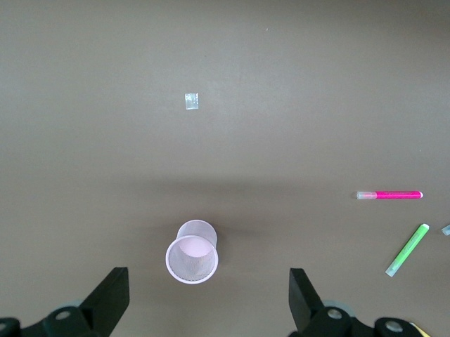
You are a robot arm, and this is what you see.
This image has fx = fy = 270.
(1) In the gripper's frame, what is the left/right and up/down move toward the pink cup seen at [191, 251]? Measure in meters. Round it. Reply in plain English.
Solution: The sideways and vertical offset from the gripper's axis to the pink cup seen at [191, 251] is 0.06 meters left and 0.14 meters down.
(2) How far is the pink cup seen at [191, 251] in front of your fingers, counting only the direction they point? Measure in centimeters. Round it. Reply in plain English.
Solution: The gripper's remaining advance to be level with the pink cup seen at [191, 251] is 38 centimeters.
